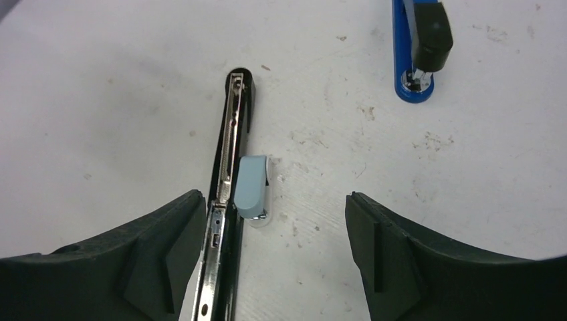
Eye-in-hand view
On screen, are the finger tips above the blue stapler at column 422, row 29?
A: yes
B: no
B
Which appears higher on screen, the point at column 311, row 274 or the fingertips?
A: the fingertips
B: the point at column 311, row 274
A
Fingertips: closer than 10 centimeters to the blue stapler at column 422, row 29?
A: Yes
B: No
B
